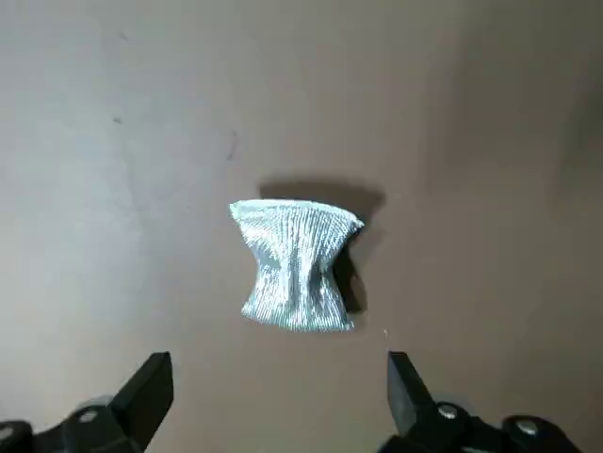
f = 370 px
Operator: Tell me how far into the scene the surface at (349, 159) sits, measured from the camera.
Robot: 0.253 meters from the camera.
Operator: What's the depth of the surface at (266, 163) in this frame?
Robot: Its depth is about 0.260 meters.
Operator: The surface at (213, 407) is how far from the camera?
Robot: I'd say 0.377 meters.
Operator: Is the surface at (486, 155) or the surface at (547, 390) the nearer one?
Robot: The surface at (486, 155) sits closer.
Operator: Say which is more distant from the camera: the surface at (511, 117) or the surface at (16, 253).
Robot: Farther: the surface at (16, 253)
